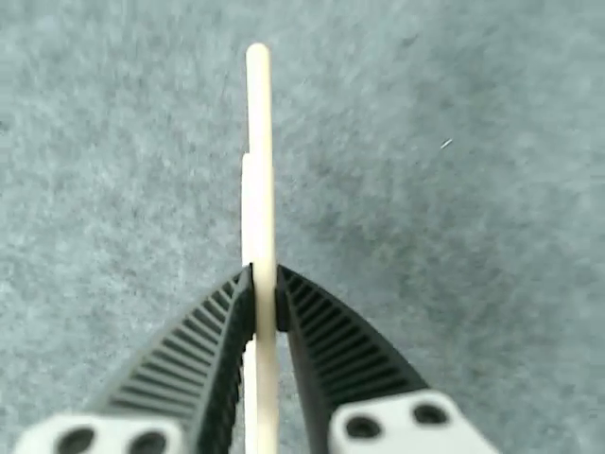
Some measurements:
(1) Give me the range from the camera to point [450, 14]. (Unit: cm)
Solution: About 21.5 centimetres
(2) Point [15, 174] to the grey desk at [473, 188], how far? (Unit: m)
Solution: About 0.228 metres
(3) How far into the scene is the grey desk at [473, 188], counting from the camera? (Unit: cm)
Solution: About 21.6 centimetres
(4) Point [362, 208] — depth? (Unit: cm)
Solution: About 21.5 centimetres
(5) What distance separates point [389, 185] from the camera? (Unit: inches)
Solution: About 8.5 inches
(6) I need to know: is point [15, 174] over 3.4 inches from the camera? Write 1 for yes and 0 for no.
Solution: 1
